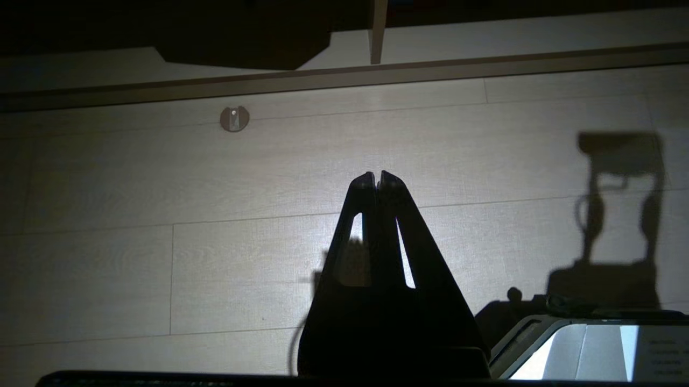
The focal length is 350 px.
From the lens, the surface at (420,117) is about 0.686 meters away.
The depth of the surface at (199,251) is 0.651 meters.
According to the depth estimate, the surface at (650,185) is 0.647 meters from the camera.
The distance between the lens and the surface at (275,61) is 0.634 meters.
